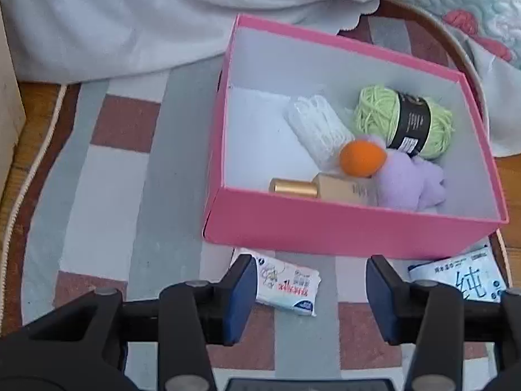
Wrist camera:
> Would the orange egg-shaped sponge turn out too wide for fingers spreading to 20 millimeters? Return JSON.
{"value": true}
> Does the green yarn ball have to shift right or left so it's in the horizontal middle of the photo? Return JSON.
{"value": "left"}
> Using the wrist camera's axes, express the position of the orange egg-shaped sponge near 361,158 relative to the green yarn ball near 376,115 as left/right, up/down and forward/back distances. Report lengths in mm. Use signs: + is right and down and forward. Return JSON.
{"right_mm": -21, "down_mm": 49, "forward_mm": -26}
